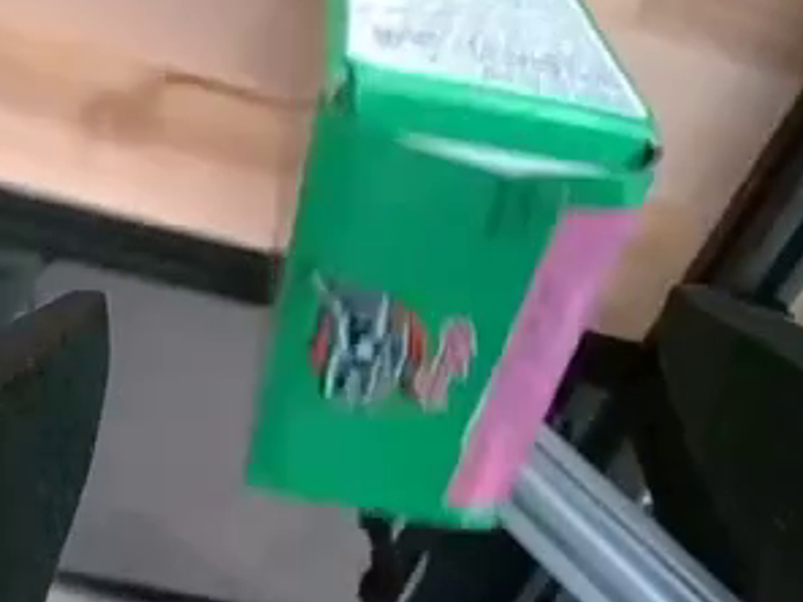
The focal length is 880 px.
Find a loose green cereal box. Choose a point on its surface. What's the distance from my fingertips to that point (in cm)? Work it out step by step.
Where the fingertips would meet: at (398, 321), depth ≈ 10.9 cm
Loose green cereal box: at (473, 202), depth ≈ 10.6 cm
Forward = object depth - fingertip depth = 10.6 - 10.9 = -0.3 cm
Right of the fingertips ≈ 0.9 cm
Down from the fingertips ≈ -1.5 cm
Total distance = √(forward² + right² + down²) = √((-0.3)² + 0.9² + (-1.5)²) = 1.8 cm
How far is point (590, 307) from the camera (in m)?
0.12
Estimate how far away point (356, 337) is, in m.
0.12
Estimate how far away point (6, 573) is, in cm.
7.9
